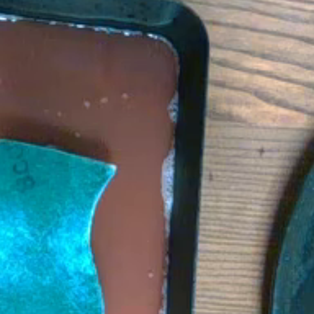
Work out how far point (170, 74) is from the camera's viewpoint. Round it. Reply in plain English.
As far as I can tell, point (170, 74) is 0.33 m from the camera.

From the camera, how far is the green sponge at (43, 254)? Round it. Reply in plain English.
From the viewpoint of this photo, the green sponge at (43, 254) is 0.28 m away.

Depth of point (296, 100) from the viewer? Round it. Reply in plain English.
In camera coordinates, point (296, 100) has a depth of 0.36 m.

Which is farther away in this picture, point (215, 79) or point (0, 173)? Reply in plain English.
For point (215, 79) versus point (0, 173), the deeper object is point (215, 79).

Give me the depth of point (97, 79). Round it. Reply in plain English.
As far as I can tell, point (97, 79) is 0.32 m from the camera.

